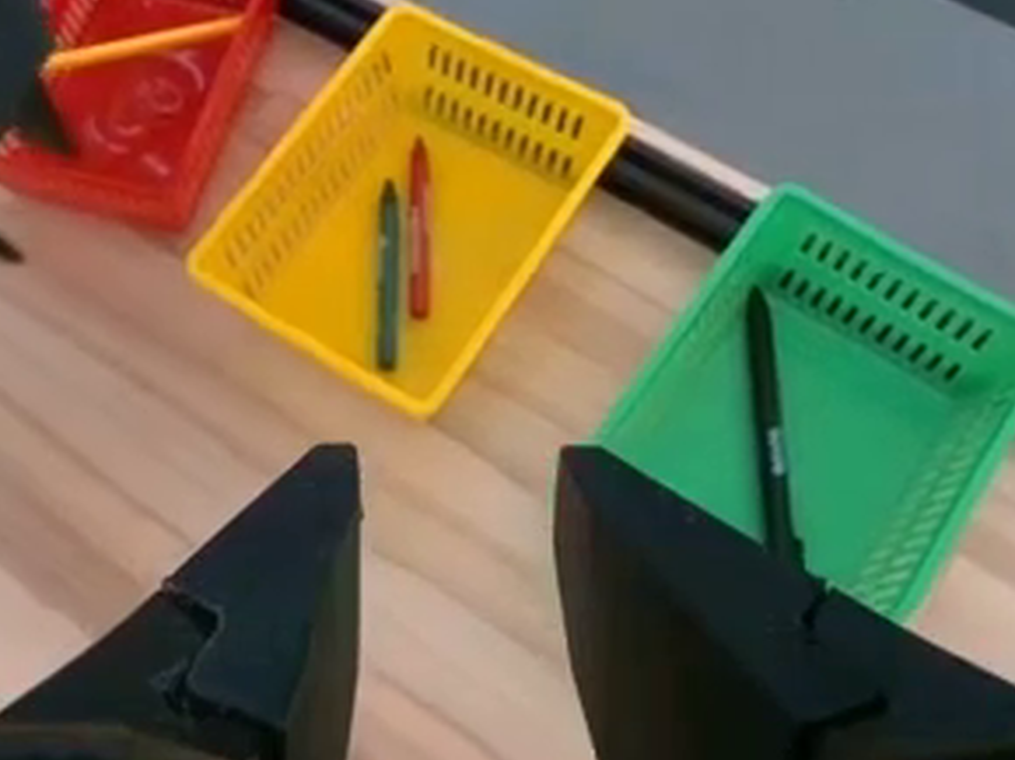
The black pen at (x=771, y=450) is where the yellow bin at (x=523, y=131) has to end up. Which way does it move, left or right?
right

Which way, right or left, should the green bin at (x=911, y=355) be shifted to be centred horizontally in the image?
left

Is the width of the yellow bin at (x=523, y=131) shorter than 0.072m? True or false?
false

can you tell me if the green bin at (x=911, y=355) is down or up from the yellow bin at (x=523, y=131) in the picture?
down

Starting at the yellow bin at (x=523, y=131) in the picture, would you move down or up to reach the black pen at (x=771, y=450)?
down

